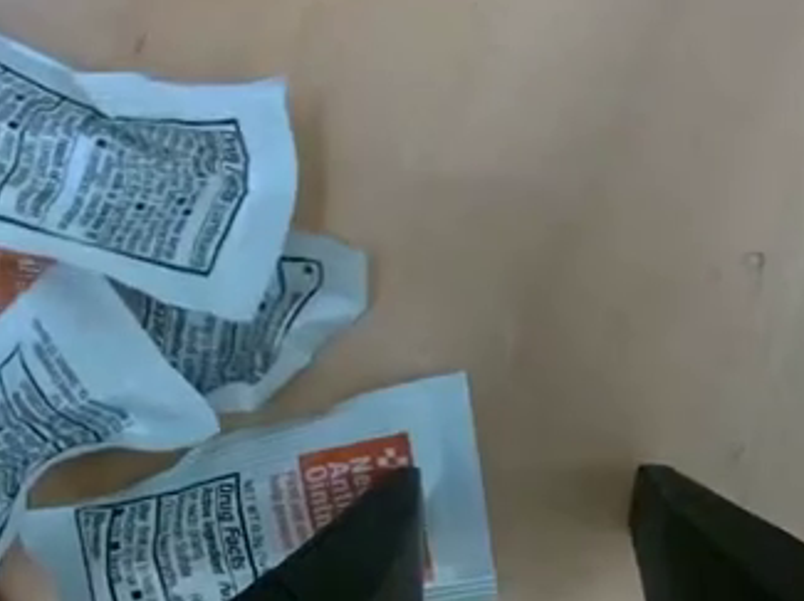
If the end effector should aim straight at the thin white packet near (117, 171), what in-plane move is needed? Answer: 53 mm to the left, then 45 mm up
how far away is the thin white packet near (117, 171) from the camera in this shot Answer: roughly 96 mm
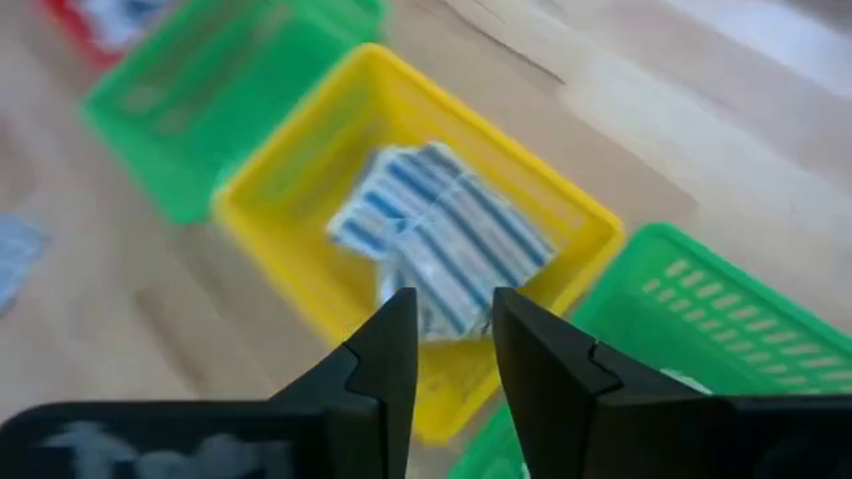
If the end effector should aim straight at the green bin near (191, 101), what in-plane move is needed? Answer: 163 mm to the left, then 40 mm up
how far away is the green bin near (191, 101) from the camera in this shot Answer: roughly 280 mm
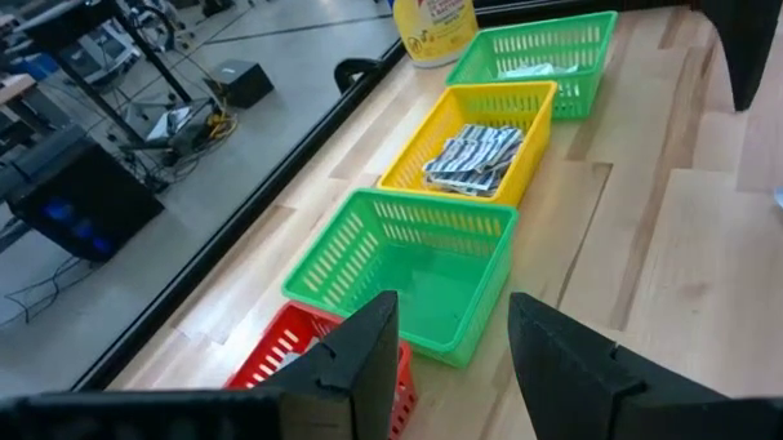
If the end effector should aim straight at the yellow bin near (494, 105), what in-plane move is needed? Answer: 65 mm to the right, then 36 mm up
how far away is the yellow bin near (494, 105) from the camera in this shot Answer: roughly 410 mm
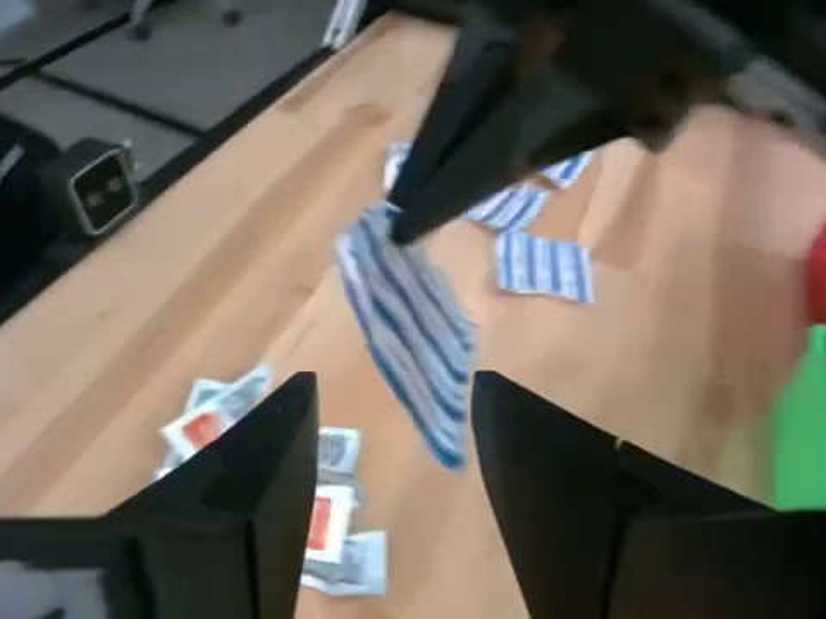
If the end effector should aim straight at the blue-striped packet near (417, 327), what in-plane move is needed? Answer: 5 mm to the right, then 0 mm up
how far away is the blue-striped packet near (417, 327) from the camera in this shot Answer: roughly 144 mm
